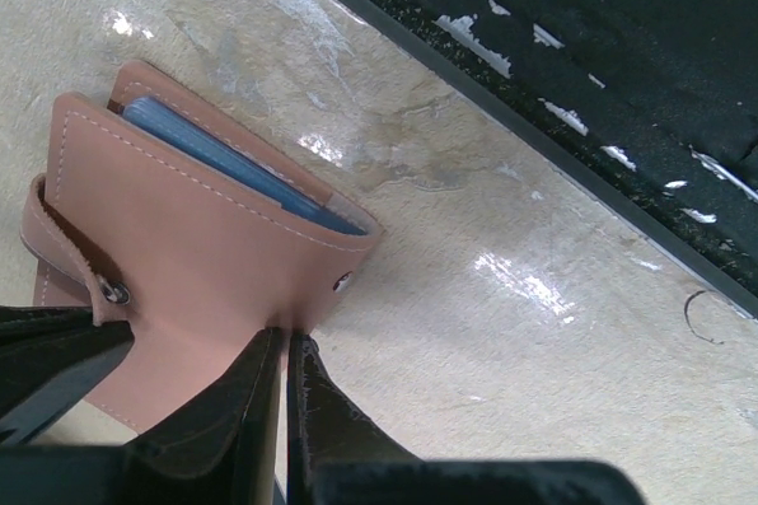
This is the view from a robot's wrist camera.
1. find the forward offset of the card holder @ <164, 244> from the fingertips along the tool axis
0.5 inches
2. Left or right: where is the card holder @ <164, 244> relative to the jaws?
left
